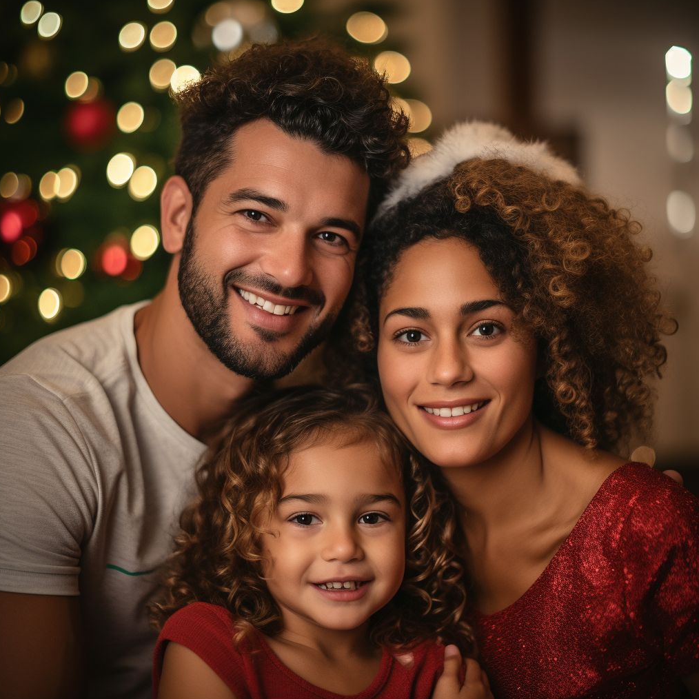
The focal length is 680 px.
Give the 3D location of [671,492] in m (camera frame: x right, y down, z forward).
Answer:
(0.73, 0.32, 1.55)

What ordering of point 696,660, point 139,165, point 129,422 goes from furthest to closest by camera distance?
point 139,165
point 129,422
point 696,660

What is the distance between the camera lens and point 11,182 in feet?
9.23

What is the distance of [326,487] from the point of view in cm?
151

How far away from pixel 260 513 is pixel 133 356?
62cm

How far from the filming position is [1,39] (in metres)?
2.70

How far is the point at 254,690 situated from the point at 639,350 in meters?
1.27

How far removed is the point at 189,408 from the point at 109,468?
325 millimetres

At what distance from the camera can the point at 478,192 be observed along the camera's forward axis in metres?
1.63

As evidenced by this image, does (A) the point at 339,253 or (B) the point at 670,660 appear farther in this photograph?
(A) the point at 339,253

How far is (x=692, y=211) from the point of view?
19.4ft

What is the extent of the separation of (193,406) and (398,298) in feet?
2.25

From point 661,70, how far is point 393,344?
556 cm

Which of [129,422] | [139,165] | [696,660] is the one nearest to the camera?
[696,660]

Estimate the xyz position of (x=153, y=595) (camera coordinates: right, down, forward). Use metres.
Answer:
(-0.51, 0.64, 1.77)

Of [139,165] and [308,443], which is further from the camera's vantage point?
[139,165]

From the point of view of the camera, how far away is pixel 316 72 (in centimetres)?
185

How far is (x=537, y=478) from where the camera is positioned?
171 centimetres

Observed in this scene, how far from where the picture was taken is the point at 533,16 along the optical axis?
5.47m

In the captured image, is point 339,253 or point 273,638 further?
point 339,253

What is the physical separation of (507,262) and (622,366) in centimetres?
50

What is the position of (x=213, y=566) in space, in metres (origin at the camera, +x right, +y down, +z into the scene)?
(-0.33, 0.52, 1.65)

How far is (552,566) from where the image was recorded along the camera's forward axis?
63.4 inches
